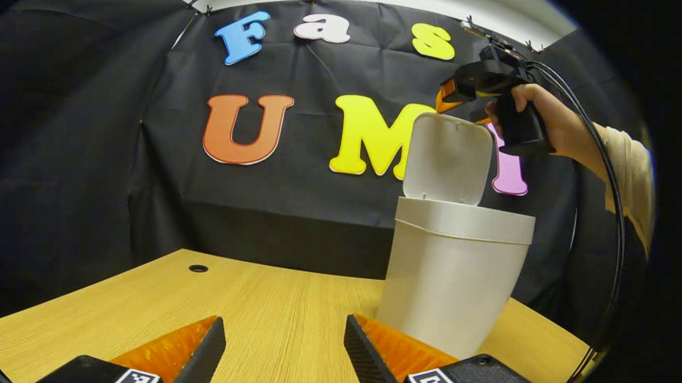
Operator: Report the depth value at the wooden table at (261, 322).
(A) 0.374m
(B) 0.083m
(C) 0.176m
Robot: A
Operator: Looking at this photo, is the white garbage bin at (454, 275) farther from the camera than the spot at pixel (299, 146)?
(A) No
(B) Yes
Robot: A
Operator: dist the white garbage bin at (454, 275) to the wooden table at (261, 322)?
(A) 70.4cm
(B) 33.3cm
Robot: B
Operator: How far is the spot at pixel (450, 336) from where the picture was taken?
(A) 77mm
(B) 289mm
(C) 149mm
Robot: B
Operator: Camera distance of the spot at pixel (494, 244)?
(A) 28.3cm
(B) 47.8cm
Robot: A
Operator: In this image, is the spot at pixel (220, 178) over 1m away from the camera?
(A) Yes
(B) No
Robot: B
